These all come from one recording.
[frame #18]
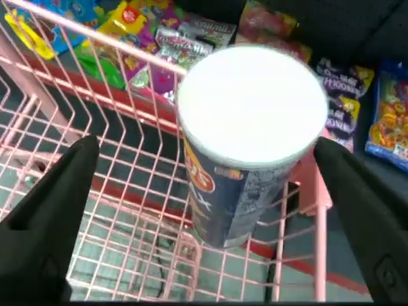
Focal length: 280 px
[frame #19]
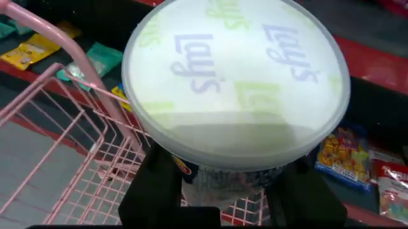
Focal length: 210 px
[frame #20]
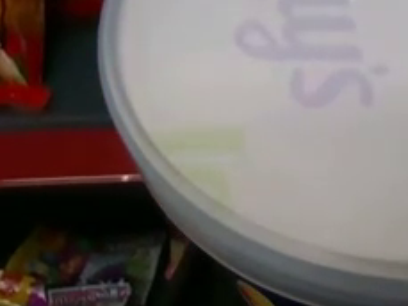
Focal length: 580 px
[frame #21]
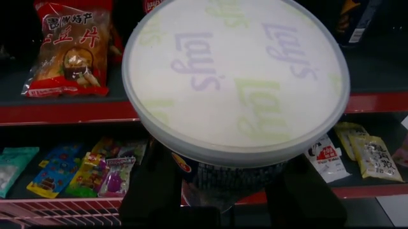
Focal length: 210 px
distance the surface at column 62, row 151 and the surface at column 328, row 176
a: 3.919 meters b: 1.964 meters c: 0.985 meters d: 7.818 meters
c
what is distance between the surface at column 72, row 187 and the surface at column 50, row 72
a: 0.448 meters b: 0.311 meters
a
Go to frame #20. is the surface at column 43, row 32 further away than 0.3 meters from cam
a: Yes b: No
a
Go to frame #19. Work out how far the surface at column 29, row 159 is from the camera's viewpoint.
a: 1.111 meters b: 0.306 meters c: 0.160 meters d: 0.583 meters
a
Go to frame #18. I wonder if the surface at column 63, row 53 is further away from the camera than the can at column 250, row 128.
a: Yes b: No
a
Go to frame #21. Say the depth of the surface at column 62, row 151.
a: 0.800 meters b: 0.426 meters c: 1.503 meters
a
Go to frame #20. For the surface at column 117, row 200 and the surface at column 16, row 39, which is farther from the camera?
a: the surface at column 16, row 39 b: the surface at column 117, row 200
b
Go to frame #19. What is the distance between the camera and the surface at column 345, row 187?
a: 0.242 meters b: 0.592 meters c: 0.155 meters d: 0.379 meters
b
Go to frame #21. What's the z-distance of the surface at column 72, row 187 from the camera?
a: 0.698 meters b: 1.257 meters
a
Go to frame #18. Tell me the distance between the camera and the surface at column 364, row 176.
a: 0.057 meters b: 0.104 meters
b
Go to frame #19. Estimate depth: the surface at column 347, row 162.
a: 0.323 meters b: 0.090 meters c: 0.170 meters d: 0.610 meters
d
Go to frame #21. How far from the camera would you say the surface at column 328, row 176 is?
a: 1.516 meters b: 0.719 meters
b
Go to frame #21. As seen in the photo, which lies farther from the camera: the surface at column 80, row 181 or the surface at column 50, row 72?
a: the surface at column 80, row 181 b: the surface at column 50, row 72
a
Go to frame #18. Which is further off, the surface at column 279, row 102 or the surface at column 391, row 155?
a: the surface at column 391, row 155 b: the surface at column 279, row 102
a
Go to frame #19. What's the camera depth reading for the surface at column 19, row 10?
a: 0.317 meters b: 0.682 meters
a
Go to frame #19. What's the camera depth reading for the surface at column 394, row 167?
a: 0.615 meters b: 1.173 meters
a
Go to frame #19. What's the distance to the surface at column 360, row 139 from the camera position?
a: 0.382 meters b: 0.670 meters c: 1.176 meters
b
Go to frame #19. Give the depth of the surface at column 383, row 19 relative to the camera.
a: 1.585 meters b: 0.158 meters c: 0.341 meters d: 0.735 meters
c
